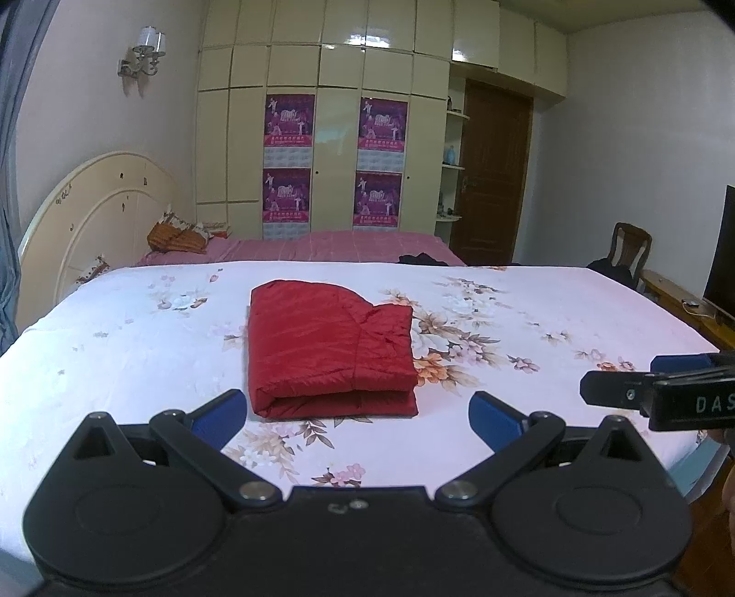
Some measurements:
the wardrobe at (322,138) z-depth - 8 ft
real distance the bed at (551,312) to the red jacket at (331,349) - 2 ft
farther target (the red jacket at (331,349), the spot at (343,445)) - the red jacket at (331,349)
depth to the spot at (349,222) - 9 ft
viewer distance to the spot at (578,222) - 9 ft
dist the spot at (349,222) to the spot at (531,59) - 8 ft
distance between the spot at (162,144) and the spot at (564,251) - 12 ft
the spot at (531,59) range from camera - 8 ft
